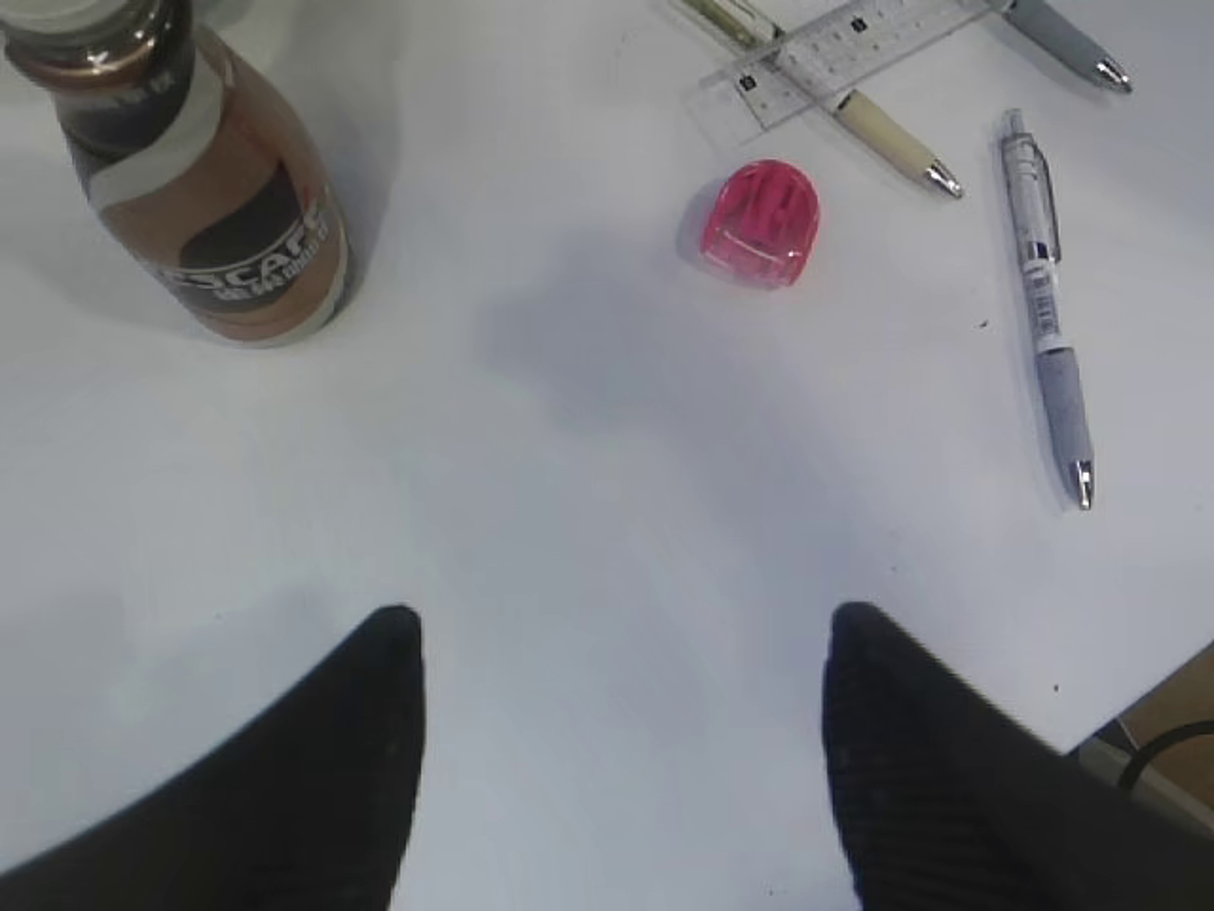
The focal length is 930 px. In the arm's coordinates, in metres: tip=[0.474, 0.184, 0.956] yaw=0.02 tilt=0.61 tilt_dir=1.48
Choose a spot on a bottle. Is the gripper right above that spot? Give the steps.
Bottle: pixel (200, 169)
Going straight down, the gripper lands at: (570, 655)
Gap right in the picture: about -0.093 m
Gap up in the picture: about 0.110 m
Picture right, in the arm's axes = (cos(yaw), sin(yaw)) = (cos(0.02), sin(0.02)) = (1.000, 0.020)
Picture up, in the arm's axes = (-sin(yaw), cos(yaw)) = (-0.020, 1.000)
Move = gap right * picture right + gap up * picture up = -0.093 * (1.000, 0.020) + 0.110 * (-0.020, 1.000) = (-0.095, 0.108) m
Target = tip + move = (0.474, 0.184) + (-0.095, 0.108) = (0.379, 0.292) m
Length of the move = sqrt((-0.095)^2 + 0.108^2) = 0.144 m
Lined up (within 0.02 m)? 0.144 >= 0.02, so no
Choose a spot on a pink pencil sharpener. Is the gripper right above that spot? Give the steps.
Pink pencil sharpener: pixel (761, 232)
Going straight down, the gripper lands at: (570, 655)
Gap right in the picture: about 0.062 m
Gap up in the picture: about 0.142 m
Picture right, in the arm's axes = (cos(yaw), sin(yaw)) = (cos(0.02), sin(0.02)) = (1.000, 0.020)
Picture up, in the arm's axes = (-sin(yaw), cos(yaw)) = (-0.020, 1.000)
Move = gap right * picture right + gap up * picture up = 0.062 * (1.000, 0.020) + 0.142 * (-0.020, 1.000) = (0.059, 0.143) m
Target = tip + move = (0.474, 0.184) + (0.059, 0.143) = (0.533, 0.327) m
Length of the move = sqrt(0.059^2 + 0.143^2) = 0.155 m
Lined up (within 0.02 m)? 0.155 >= 0.02, so no
